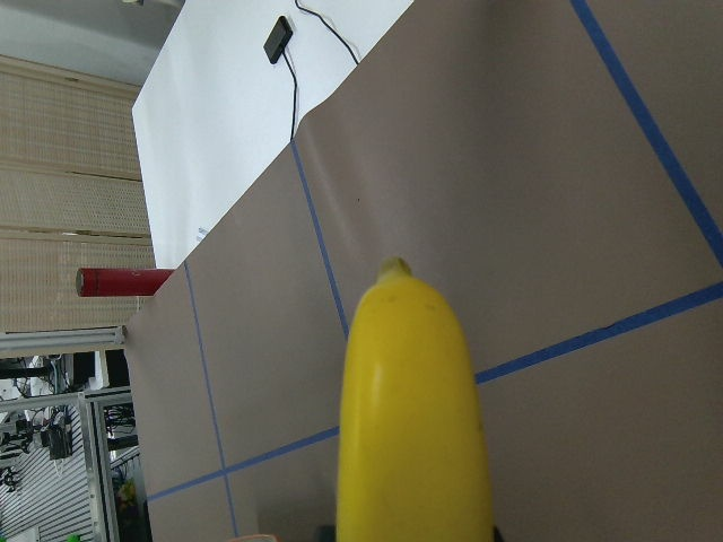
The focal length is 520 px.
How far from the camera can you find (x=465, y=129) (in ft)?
1.702

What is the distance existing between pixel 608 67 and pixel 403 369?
0.391 meters

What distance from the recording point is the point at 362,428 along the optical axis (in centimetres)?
12.2

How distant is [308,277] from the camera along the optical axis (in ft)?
2.338

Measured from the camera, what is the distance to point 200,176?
1.214 m

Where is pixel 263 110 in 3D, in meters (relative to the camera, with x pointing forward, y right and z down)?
(1.007, -0.189, -0.307)

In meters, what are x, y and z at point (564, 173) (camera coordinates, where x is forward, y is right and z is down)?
(0.443, 0.172, -0.081)

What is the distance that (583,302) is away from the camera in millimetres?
430

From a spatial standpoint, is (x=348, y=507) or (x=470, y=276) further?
(x=470, y=276)

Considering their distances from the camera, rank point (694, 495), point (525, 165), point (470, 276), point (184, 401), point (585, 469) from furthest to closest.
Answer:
point (184, 401) → point (470, 276) → point (525, 165) → point (585, 469) → point (694, 495)

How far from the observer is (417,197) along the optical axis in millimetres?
567

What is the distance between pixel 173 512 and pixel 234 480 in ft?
0.944

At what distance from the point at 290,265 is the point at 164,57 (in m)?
0.948

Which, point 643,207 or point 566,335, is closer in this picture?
point 643,207

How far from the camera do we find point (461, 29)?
0.523 m

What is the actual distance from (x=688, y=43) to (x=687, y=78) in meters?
0.025

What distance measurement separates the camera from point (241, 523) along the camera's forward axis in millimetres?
850

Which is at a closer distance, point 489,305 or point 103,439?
point 489,305

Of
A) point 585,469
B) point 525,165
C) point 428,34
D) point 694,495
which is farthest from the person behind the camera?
point 428,34

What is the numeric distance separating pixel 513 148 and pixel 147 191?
4.078 feet

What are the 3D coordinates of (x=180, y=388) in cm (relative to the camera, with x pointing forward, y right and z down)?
(103.2, -36.0, 23.8)

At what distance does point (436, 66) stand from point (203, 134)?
2.605 ft

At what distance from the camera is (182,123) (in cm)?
129.3
